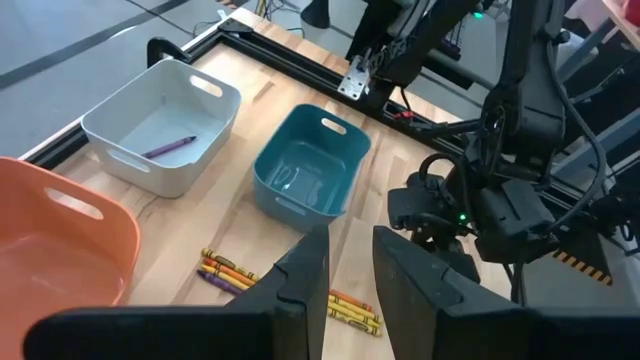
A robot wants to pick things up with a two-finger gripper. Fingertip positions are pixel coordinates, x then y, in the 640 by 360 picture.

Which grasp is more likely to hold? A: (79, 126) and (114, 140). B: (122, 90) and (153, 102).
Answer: B

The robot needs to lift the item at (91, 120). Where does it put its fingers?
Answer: [[210, 138], [231, 146]]

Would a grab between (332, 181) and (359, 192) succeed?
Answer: Yes

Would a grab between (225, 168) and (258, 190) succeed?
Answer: No

